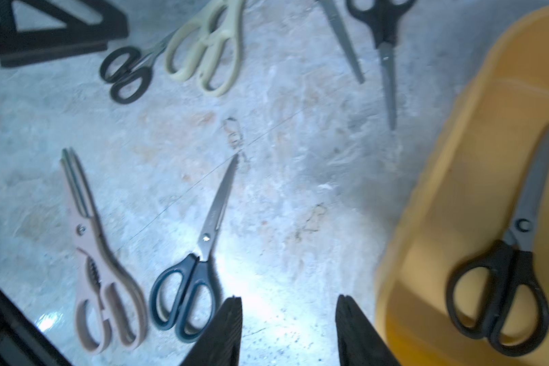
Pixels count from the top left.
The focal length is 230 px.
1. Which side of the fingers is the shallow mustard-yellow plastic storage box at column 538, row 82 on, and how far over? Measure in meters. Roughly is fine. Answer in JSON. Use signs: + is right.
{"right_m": 0.20}
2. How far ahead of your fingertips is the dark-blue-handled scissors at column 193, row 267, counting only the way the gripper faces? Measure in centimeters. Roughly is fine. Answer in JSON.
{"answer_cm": 10}
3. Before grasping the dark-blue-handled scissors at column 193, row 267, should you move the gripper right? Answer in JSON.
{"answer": false}
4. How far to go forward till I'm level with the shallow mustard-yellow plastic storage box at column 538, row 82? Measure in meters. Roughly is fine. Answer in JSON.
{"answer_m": 0.13}
